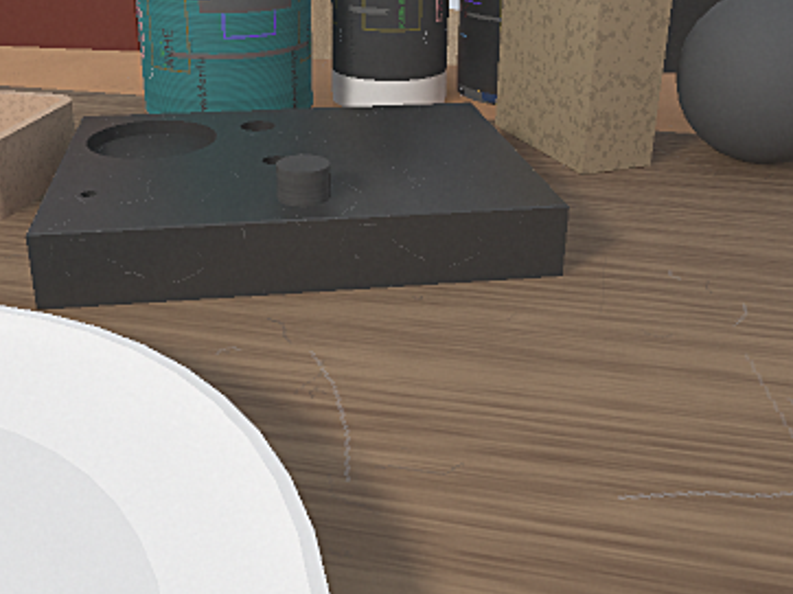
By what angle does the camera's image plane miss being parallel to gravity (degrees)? 28 deg
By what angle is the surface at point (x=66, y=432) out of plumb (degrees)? 68 deg
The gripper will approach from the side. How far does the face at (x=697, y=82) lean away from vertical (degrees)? 0 deg
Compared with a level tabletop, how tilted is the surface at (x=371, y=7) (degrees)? 90 deg
